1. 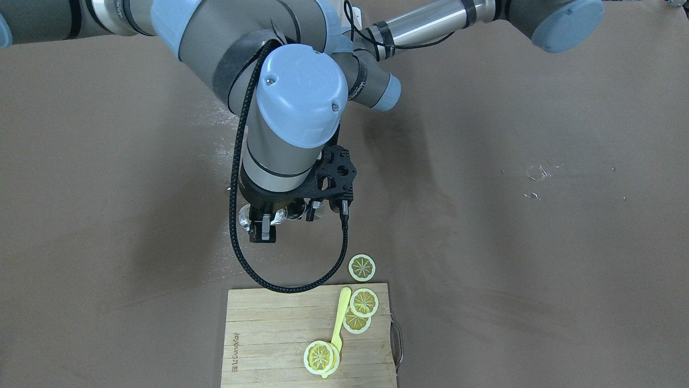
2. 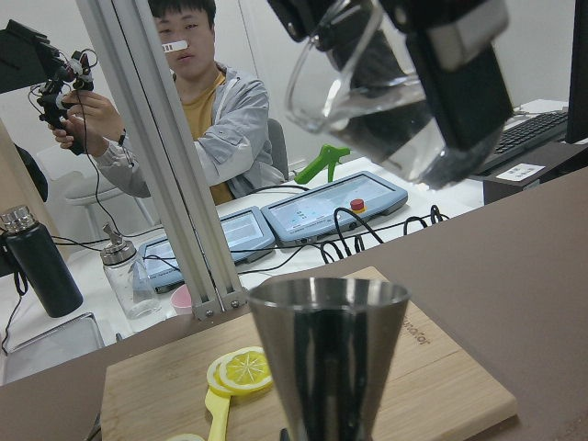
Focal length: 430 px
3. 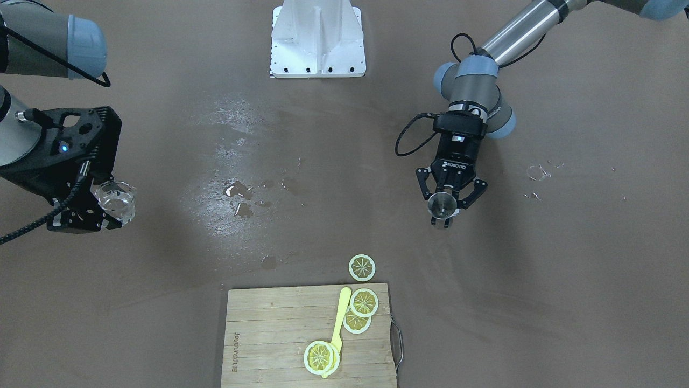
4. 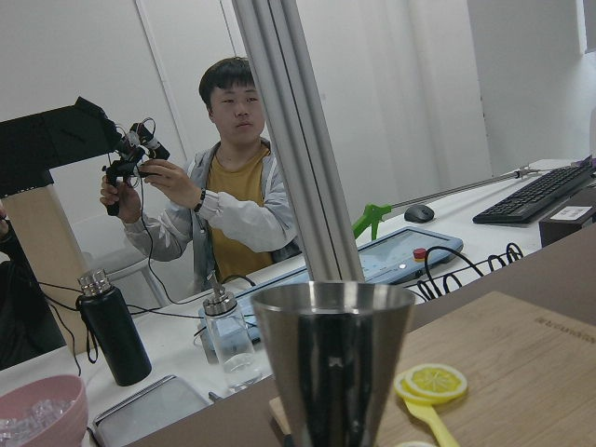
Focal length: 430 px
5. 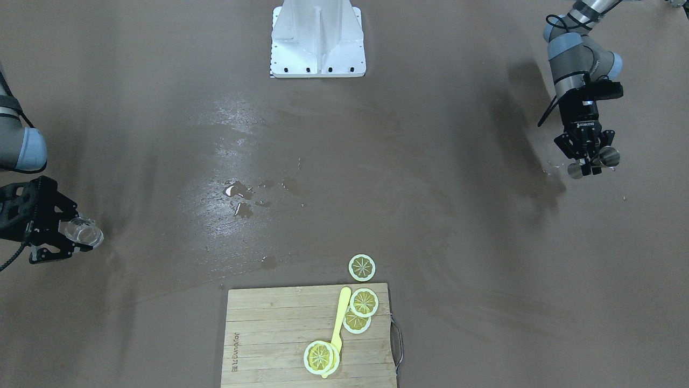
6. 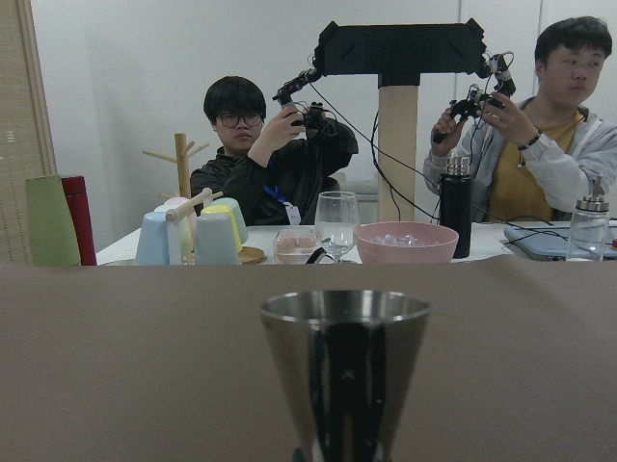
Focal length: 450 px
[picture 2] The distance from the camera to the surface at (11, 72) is 90.6cm.
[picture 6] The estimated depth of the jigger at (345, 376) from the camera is 13.0cm.
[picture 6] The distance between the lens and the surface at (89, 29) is 233.1cm.
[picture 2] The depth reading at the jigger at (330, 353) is 13.1cm.
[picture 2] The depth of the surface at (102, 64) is 41.0cm.
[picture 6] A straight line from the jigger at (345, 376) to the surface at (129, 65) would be 261.6cm long.
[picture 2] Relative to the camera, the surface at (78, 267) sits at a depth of 105.7cm.
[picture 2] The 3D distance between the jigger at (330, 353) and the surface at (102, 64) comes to 39.1cm.
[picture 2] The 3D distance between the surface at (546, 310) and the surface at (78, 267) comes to 100.9cm.
